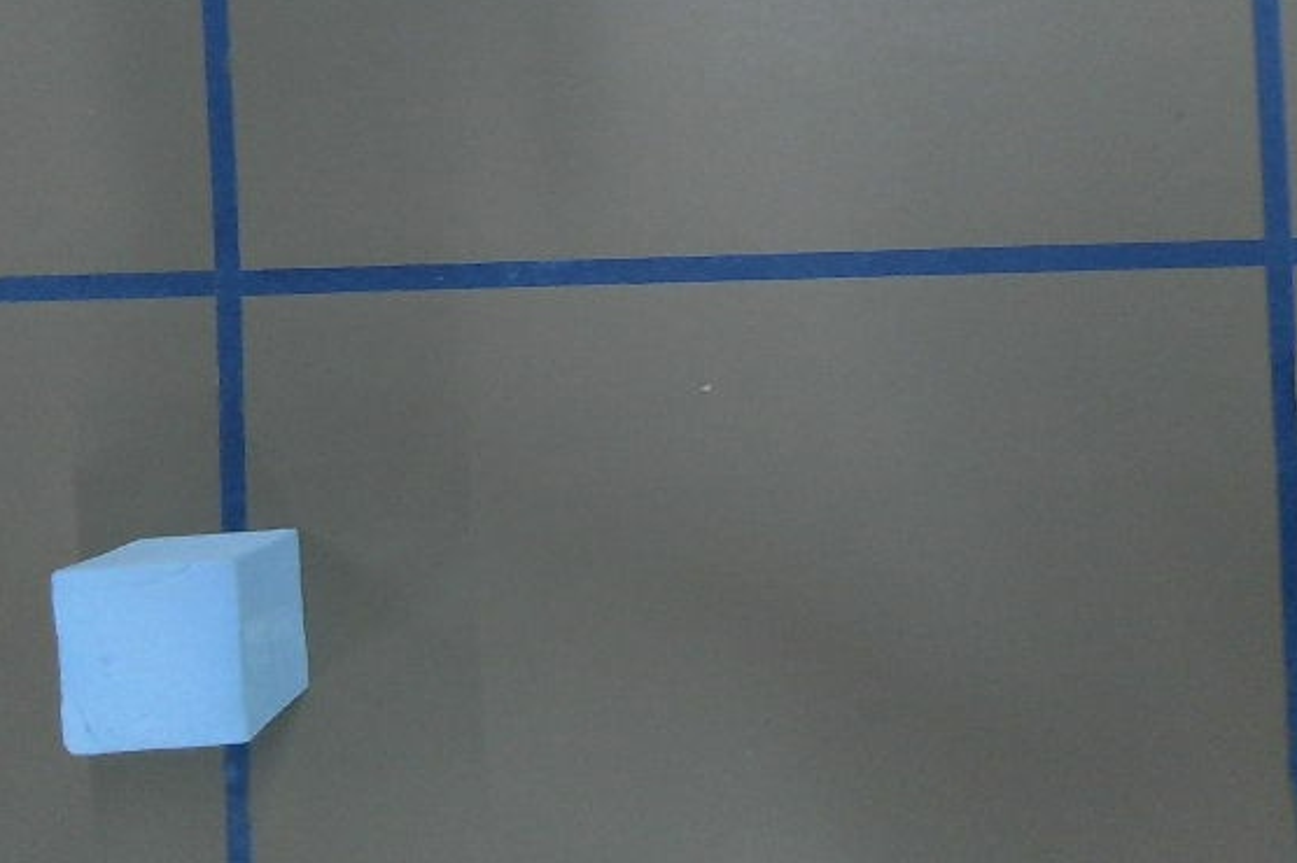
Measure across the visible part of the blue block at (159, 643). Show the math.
True span ≈ 8.3 cm
Edges: (58, 651), (305, 632)
Apparent span = √((305 − 58)² + (651 − 632)²) = 248 px
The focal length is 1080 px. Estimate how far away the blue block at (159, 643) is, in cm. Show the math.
Distance = focal length × true span / apparent span = 1080 × 8.3 / 248 = 36.1 cm
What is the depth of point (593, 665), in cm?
40.5
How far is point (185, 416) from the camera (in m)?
0.41
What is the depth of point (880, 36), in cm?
40.5
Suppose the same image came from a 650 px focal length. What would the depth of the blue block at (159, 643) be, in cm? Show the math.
Distance = focal length × true span / apparent span = 650 × 8.3 / 248 = 21.8 cm
